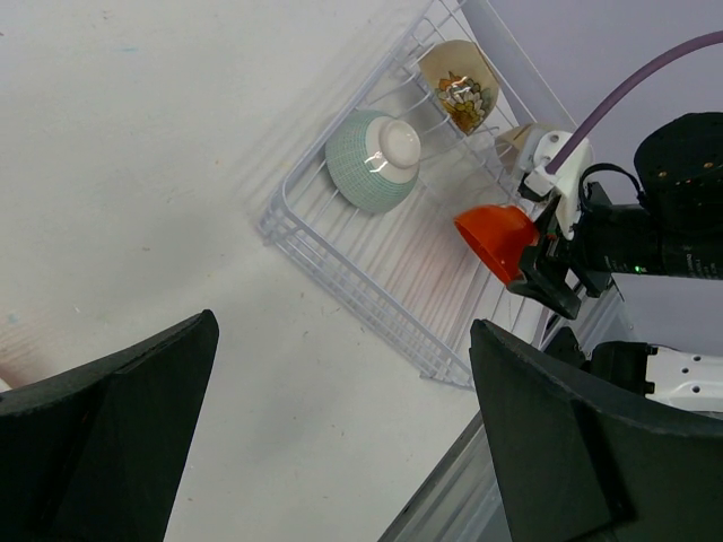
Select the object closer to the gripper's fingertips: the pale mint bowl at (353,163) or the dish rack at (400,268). The pale mint bowl
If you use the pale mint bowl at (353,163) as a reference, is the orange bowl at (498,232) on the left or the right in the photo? Right
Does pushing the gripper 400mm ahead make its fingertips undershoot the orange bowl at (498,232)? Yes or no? No
